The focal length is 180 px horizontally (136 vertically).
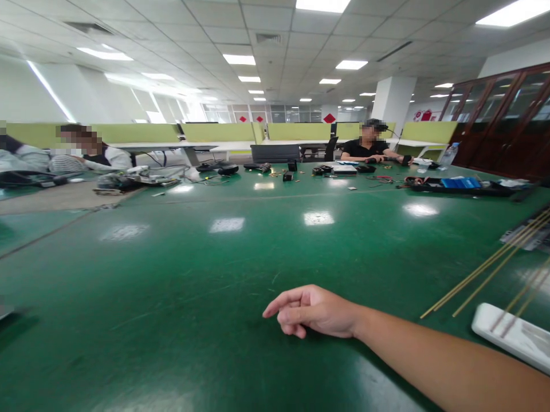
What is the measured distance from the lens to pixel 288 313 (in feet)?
0.73

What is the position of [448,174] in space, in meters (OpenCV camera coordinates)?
(1.192, -0.295, 1.022)

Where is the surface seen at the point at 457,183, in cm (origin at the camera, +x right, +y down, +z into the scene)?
(87.5, -14.7, 70.3)

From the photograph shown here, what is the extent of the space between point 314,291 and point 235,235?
34.5 centimetres

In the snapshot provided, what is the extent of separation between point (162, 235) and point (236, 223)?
0.21m

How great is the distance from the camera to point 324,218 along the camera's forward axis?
601 millimetres

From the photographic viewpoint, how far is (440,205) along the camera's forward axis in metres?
0.59

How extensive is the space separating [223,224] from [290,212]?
0.23 metres

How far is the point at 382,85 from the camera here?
431.1 cm

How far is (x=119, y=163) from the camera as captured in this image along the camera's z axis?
1.97m

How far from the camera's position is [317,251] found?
448mm

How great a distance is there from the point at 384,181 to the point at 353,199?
35.9 centimetres

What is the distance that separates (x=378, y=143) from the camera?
1.52m

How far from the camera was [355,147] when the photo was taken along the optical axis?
5.493ft

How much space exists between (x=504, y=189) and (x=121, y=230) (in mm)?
1555

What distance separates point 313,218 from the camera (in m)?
0.62

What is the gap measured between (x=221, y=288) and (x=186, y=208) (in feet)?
1.70

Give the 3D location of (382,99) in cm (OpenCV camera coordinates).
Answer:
(307.6, -407.5, 463.7)
